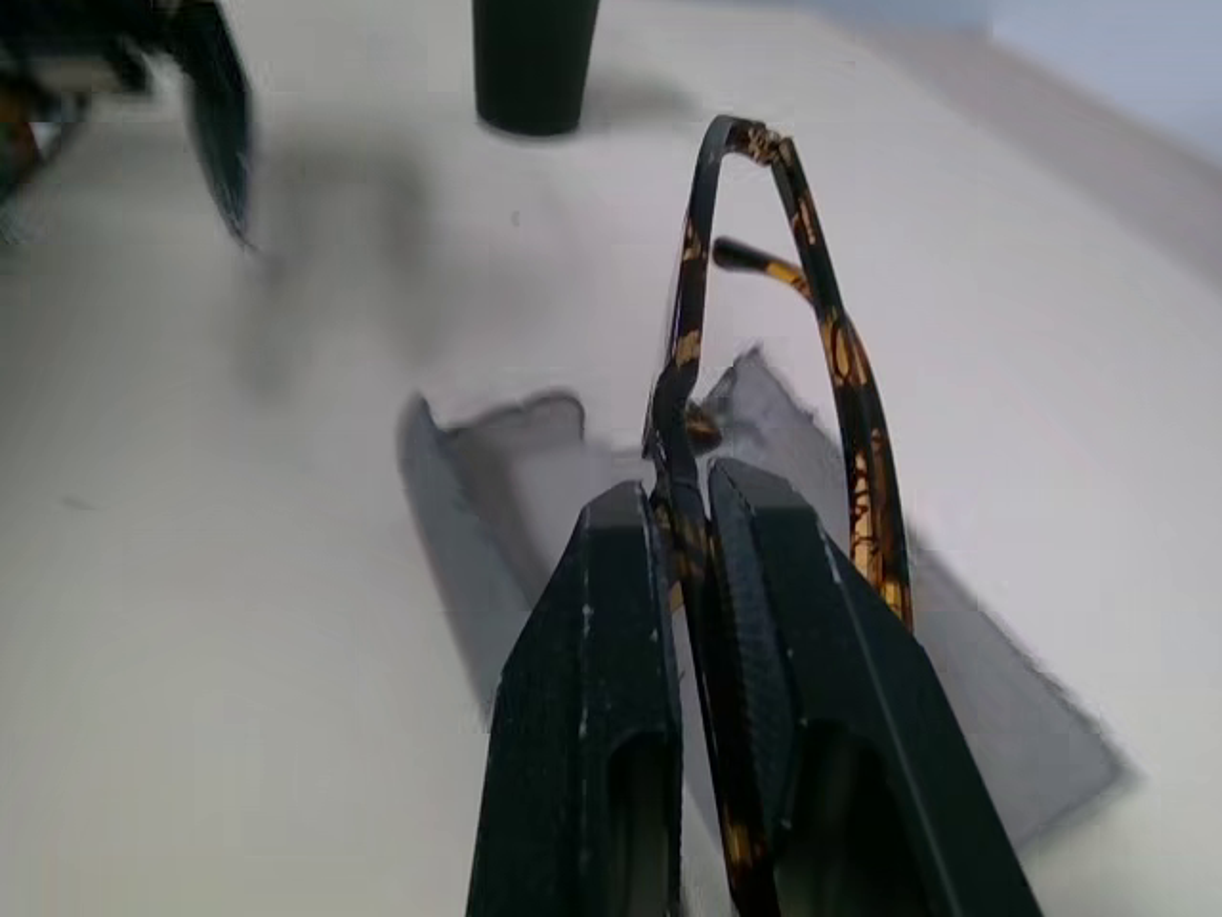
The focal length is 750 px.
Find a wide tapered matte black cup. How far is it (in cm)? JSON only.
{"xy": [531, 42], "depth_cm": 37.8}
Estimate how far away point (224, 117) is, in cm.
19.9
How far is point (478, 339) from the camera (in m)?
0.282
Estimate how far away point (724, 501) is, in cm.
8.4
